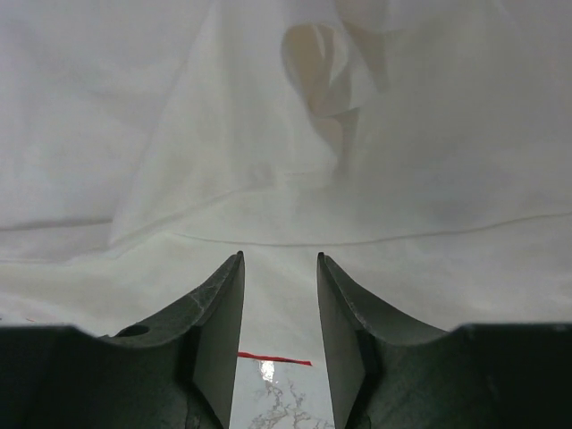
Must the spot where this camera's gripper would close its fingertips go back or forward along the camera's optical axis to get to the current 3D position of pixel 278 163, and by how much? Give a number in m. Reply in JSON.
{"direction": "forward", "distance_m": 0.028}

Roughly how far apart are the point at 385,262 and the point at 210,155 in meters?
0.109

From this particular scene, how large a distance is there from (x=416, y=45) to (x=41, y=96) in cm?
20.8

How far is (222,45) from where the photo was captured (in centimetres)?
16.0

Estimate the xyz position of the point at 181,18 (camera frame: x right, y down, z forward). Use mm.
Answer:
(-47, -91, 160)

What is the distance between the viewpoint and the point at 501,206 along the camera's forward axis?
0.504 feet

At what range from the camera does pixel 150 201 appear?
0.215 meters

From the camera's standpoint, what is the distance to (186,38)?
0.536ft

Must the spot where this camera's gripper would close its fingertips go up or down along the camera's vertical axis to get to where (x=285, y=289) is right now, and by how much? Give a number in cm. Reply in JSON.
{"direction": "down", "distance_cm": 2.4}

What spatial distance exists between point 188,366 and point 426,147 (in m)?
0.133

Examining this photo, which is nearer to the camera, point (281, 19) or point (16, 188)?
point (281, 19)

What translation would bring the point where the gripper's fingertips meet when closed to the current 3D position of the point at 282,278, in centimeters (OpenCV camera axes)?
(0.1, 1.7, 6.1)

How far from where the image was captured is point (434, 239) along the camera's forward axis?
0.558ft

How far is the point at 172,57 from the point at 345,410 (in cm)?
16.7

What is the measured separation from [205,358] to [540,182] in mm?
149

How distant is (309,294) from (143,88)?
0.147 metres

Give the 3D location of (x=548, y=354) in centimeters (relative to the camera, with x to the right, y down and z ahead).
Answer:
(2.5, 1.3, 3.2)

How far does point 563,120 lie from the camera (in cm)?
13.3

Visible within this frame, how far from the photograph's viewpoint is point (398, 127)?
0.500 feet

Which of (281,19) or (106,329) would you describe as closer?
(281,19)

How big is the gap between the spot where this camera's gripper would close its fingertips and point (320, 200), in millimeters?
47

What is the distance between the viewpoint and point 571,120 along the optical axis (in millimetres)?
132

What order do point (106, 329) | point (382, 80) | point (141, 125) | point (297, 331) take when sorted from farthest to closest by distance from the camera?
point (106, 329)
point (297, 331)
point (141, 125)
point (382, 80)

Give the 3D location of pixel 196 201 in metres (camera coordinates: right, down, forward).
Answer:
(-0.051, -0.008, 0.204)

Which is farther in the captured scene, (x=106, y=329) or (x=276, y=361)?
(x=106, y=329)

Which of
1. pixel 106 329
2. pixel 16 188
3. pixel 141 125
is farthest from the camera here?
pixel 106 329

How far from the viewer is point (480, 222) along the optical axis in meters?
0.160
